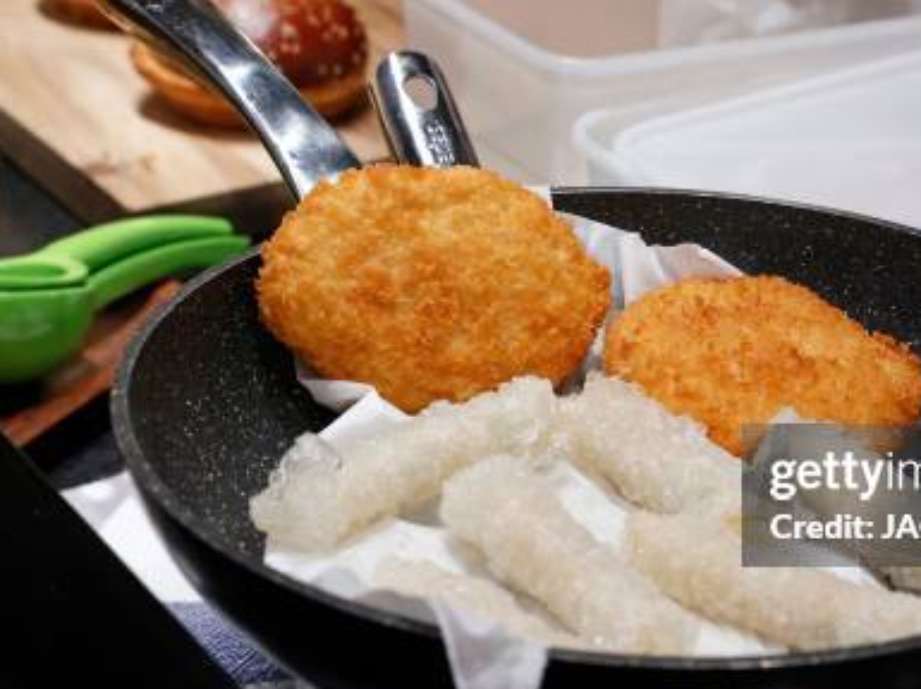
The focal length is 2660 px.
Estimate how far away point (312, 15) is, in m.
1.259
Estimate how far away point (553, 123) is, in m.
1.055
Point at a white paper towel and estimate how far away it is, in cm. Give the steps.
Pixel: (587, 501)
Edges: (453, 678), (630, 233)
Size in the image = sqrt((630 - 453)**2 + (678 - 233)**2) = 479 px
Physical size ~ 11.8 cm
Distance from the camera = focal length * physical size / size in the image = 2660 * 11.8 / 479 = 65.5 cm
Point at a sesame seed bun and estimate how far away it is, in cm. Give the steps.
Pixel: (276, 32)
Edges: (132, 46), (364, 29)
Size in the image = sqrt((364 - 132)**2 + (46 - 29)**2) = 233 px
Physical size ~ 11.0 cm
Distance from the camera = focal length * physical size / size in the image = 2660 * 11.0 / 233 = 125.6 cm
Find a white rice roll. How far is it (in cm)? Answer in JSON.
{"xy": [773, 589], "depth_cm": 61.1}
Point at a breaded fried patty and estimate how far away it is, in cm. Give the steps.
Pixel: (431, 283)
Edges: (261, 269), (608, 300)
Size in the image = sqrt((608 - 261)**2 + (300 - 269)**2) = 348 px
Physical size ~ 9.5 cm
Distance from the camera = focal length * physical size / size in the image = 2660 * 9.5 / 348 = 72.6 cm
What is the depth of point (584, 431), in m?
0.680
